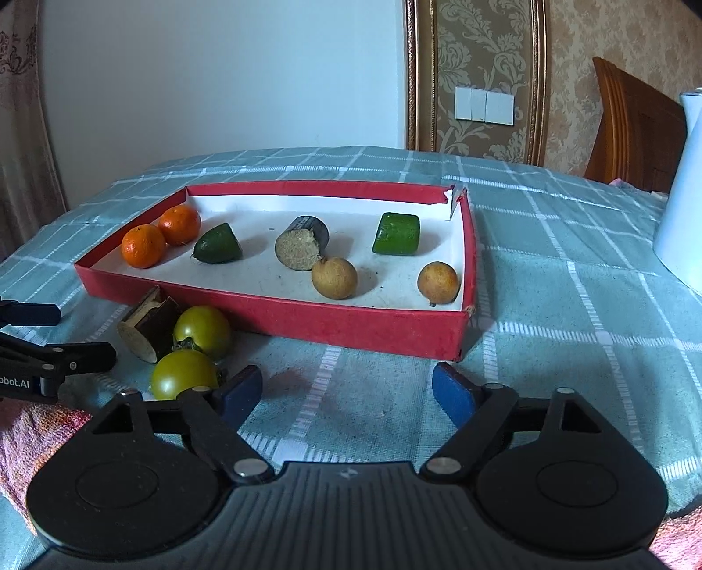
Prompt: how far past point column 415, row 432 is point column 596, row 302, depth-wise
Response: 66 millimeters

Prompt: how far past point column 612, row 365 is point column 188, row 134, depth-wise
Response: 659 millimeters

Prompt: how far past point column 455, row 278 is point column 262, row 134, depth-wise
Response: 635 millimeters

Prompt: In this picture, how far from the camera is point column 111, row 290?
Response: 214 millimeters

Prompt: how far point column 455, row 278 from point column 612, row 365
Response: 121 millimeters

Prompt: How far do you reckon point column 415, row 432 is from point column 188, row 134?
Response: 999 millimeters

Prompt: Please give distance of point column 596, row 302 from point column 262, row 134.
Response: 889 millimeters

